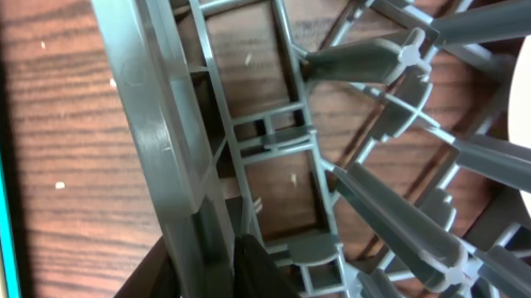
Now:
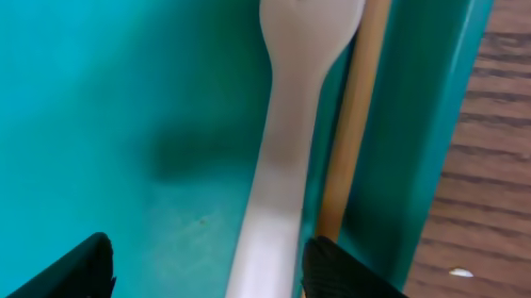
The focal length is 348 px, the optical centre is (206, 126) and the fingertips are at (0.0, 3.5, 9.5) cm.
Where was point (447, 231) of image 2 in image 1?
[46, 164]
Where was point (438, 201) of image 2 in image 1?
[36, 148]
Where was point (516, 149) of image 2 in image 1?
[57, 112]
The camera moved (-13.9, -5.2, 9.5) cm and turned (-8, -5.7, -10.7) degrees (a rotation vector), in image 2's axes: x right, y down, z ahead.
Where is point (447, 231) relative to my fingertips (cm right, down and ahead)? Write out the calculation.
Same point in image 1: (46, 164)
Lens distortion: small
Without the rotation = (46, 164) rotated by (8, 5.7, 10.7) degrees = (86, 89)
Shift in x = 86 - 447 = -361 px
Pixels from centre = 86 - 206 = -120 px
Depth = (focal length * move right - pixels from centre * move ahead) / shift = (348 * (-13.9) - (-120) * 9.5) / (-361) = (-4837.2 - (-1140)) / (-361) = -3697.2 / (-361) = 10.2 cm
Right of the camera = (x - centre x) * depth / focal length = (447 - 206) * 10.2 / 348 = 7.1 cm
Down from the camera = (y - centre y) * depth / focal length = (231 - 126) * 10.2 / 348 = 3.1 cm
Offset = (right, down, depth) - fingertips = (7.1, 3.1, 10.2) - (0.0, 3.5, 9.5) = (7.1, -0.4, 0.7) cm
Would closing now pinch that exact spot? no
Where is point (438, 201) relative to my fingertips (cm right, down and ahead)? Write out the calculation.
Same point in image 1: (36, 148)
Lens distortion: small
Without the rotation = (36, 148) rotated by (8, 5.7, 10.7) degrees = (79, 72)
Shift in x = 79 - 438 = -359 px
Pixels from centre = 79 - 206 = -127 px
Depth = (focal length * move right - pixels from centre * move ahead) / shift = (348 * (-13.9) - (-127) * 9.5) / (-359) = (-4837.2 - (-1206.5)) / (-359) = -3630.7 / (-359) = 10.1 cm
Right of the camera = (x - centre x) * depth / focal length = (438 - 206) * 10.1 / 348 = 6.7 cm
Down from the camera = (y - centre y) * depth / focal length = (201 - 126) * 10.1 / 348 = 2.2 cm
Offset = (right, down, depth) - fingertips = (6.7, 2.2, 10.1) - (0.0, 3.5, 9.5) = (6.7, -1.3, 0.6) cm
Would closing now pinch that exact spot? no
